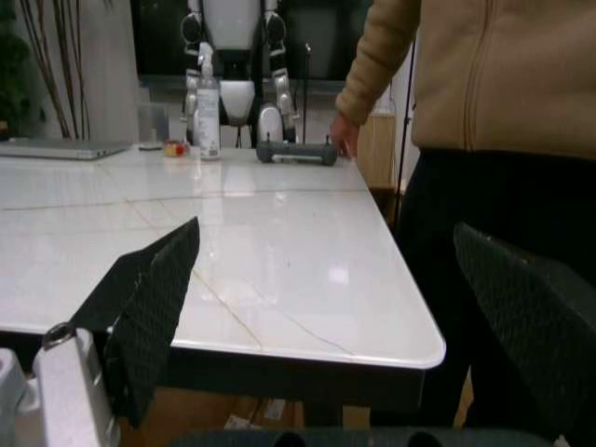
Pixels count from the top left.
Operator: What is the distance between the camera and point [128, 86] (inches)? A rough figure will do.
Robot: 96in from the camera.
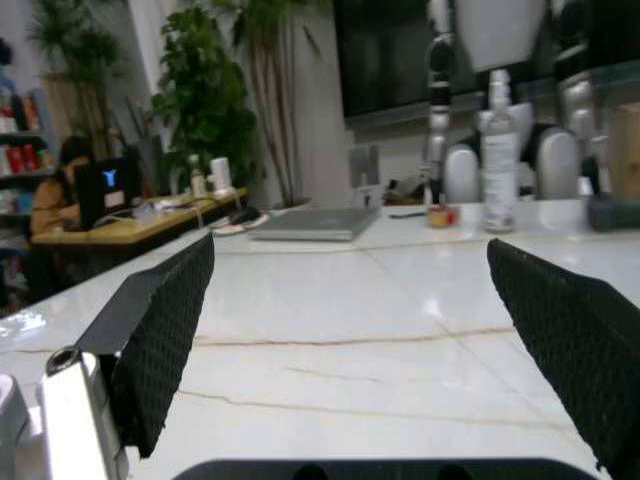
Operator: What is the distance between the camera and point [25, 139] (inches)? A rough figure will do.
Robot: 92in from the camera.
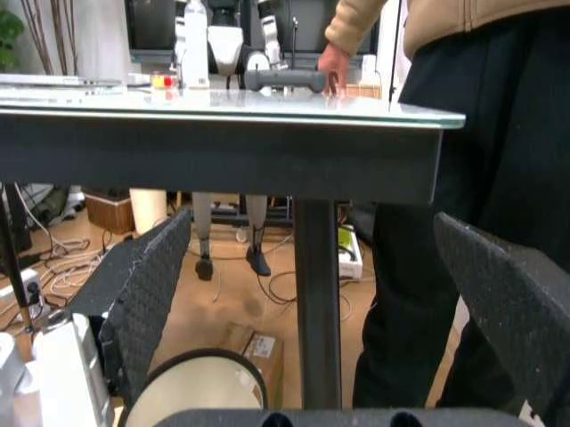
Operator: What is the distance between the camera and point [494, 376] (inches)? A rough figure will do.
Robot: 21in from the camera.
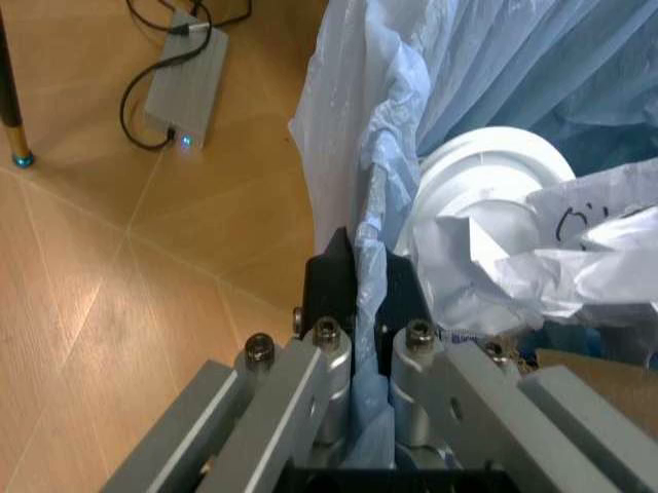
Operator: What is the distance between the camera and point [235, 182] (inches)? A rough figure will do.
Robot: 31in from the camera.
